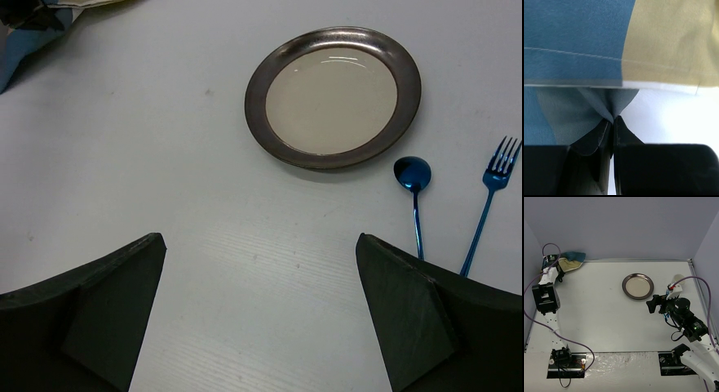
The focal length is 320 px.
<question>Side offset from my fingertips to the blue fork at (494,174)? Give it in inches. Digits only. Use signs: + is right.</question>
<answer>10.1</answer>
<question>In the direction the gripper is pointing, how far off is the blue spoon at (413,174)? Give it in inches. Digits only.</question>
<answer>6.9</answer>
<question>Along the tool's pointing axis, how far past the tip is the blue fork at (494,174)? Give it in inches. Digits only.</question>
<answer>6.5</answer>
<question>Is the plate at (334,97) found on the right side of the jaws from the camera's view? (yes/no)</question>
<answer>Yes</answer>
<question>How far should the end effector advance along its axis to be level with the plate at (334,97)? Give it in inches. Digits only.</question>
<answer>12.2</answer>
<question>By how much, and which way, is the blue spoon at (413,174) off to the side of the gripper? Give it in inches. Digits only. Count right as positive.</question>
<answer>7.0</answer>
